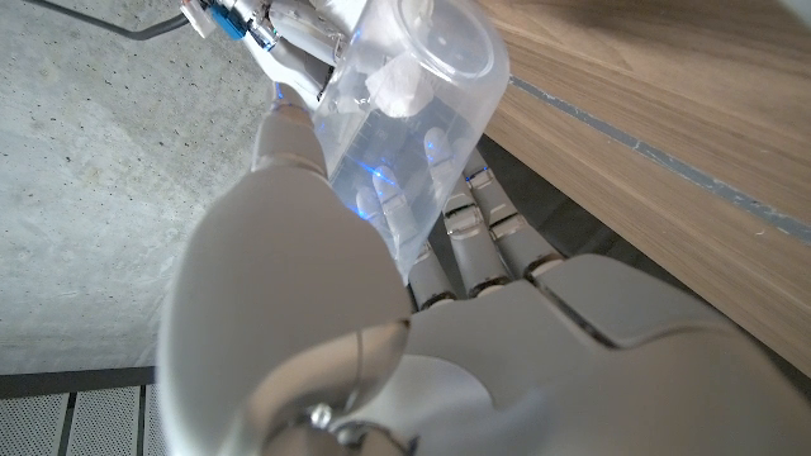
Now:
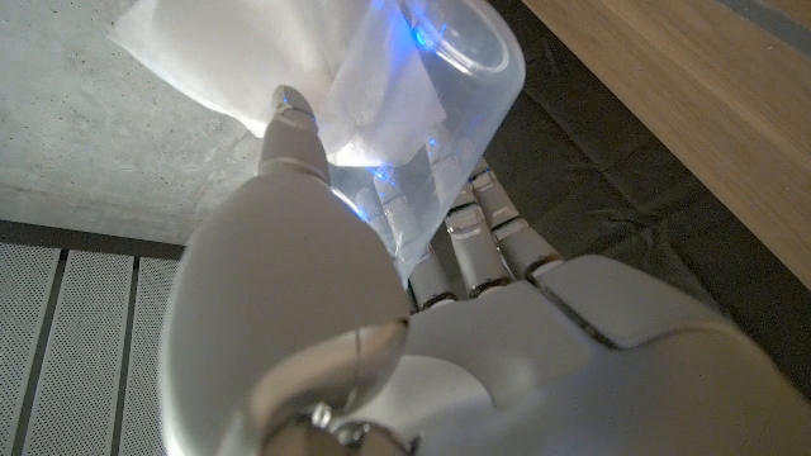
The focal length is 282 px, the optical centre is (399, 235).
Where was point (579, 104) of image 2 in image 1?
[505, 177]
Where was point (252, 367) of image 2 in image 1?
on the gripper
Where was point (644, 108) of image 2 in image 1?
[553, 177]
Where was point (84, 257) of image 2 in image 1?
[3, 407]
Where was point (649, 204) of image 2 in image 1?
[579, 253]
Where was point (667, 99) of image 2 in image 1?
[565, 171]
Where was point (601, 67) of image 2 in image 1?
[514, 149]
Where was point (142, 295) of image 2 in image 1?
[77, 440]
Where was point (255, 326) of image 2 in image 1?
on the gripper
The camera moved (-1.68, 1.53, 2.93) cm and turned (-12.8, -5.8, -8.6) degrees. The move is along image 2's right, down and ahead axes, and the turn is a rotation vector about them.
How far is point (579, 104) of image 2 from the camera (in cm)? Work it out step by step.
In image 1: (505, 177)
Lens distortion: small, but non-square pixels can throw off triangulation
Depth by eye ~ 50.1 cm
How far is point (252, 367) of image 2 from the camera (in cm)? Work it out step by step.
In image 1: it moves with the camera, so can't triangulate
Depth by eye ~ 4.2 cm
